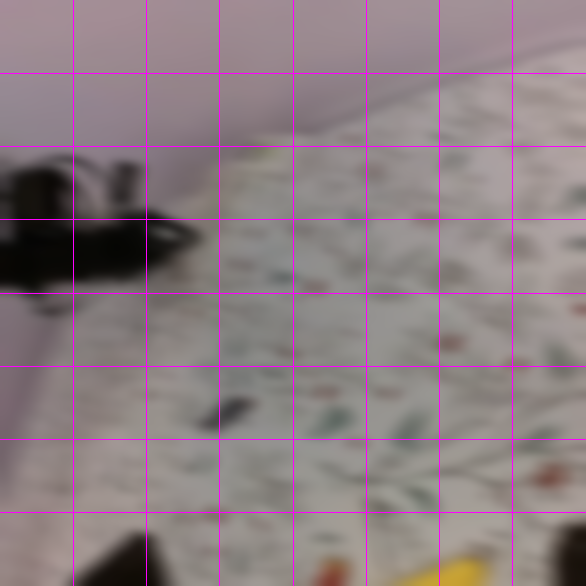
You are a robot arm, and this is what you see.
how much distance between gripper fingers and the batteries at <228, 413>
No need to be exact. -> About 11 inches
